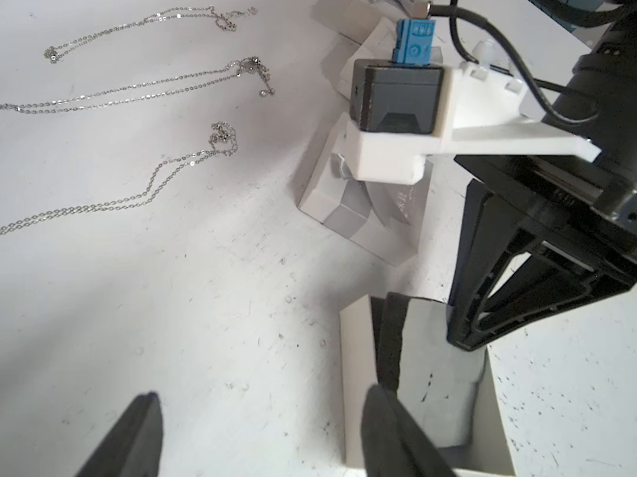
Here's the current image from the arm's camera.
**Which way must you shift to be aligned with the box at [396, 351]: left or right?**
right

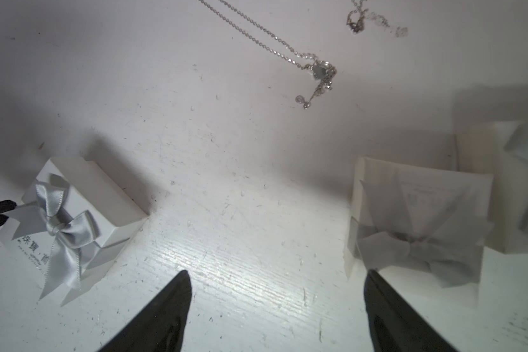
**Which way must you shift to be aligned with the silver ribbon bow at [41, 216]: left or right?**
left

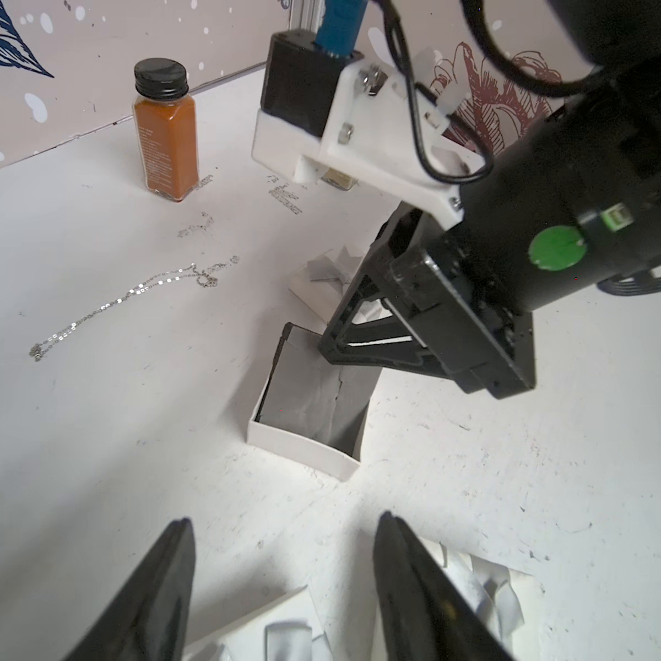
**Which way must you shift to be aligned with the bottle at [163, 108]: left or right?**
left

